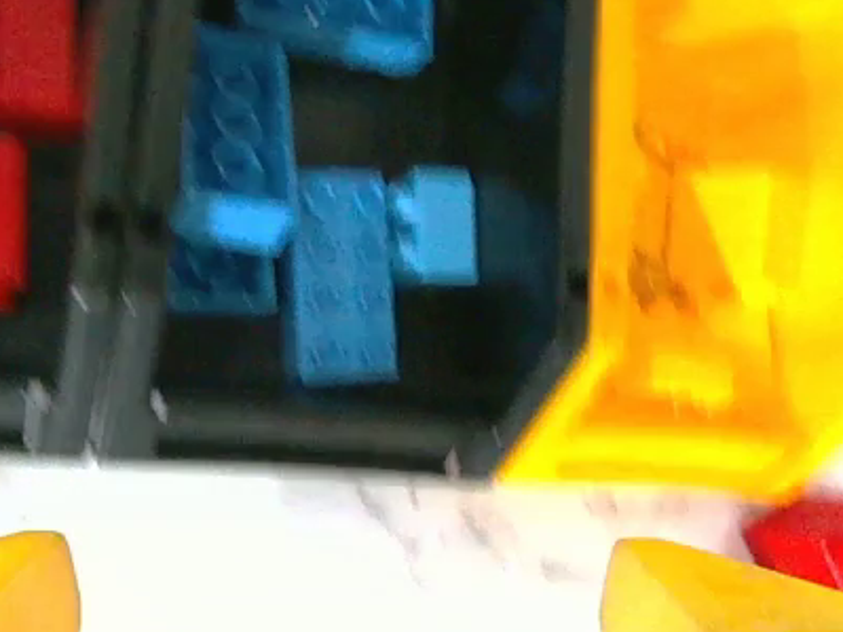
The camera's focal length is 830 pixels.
> Suppose a robot drags the yellow container at (755, 316) a little to the right. Relative to the image, is that toward the centre or away from the centre?
away from the centre
> Compared with panning left, does panning the camera right carry less or more chance of the yellow container at (755, 316) blocking the middle of the view?
more
